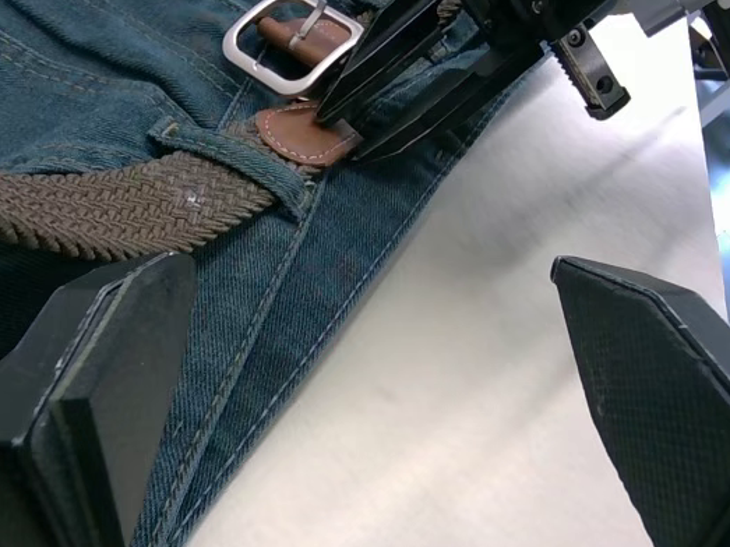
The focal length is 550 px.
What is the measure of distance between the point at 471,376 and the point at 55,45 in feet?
0.575

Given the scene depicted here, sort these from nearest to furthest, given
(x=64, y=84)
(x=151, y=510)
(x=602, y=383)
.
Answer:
(x=602, y=383)
(x=151, y=510)
(x=64, y=84)

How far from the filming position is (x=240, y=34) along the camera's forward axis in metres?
0.198

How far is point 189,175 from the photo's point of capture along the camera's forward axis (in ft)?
0.502

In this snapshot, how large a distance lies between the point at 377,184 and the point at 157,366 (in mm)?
127

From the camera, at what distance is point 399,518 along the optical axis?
14.6 cm

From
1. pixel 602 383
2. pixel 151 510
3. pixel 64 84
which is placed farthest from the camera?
pixel 64 84

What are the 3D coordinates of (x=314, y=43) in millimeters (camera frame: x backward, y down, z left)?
(-198, -85, 19)

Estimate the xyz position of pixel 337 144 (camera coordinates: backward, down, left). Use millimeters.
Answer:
(-186, -44, 10)

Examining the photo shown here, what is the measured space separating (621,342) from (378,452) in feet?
0.286

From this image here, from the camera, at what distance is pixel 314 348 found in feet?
0.513

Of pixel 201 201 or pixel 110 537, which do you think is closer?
pixel 110 537

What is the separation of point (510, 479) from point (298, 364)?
0.070m

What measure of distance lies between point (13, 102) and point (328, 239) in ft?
0.342

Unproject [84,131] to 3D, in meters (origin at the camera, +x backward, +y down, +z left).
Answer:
(-0.156, -0.042, 0.083)

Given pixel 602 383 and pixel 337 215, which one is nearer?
pixel 602 383

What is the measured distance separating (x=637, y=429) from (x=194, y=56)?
0.183 meters

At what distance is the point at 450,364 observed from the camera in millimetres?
173

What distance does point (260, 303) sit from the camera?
15.3cm

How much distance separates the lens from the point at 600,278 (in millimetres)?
89

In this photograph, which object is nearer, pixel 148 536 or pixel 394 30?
pixel 148 536

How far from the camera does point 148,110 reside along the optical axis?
169mm

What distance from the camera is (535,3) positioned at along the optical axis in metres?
0.165
